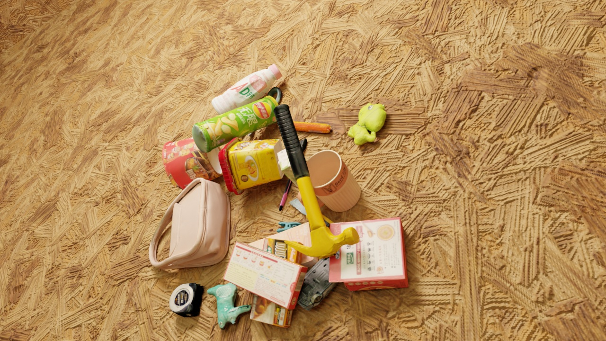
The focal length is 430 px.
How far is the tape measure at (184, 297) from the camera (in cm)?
91.4
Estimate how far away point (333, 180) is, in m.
0.81
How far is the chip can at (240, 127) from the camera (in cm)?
103.6
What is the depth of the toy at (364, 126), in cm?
93.3
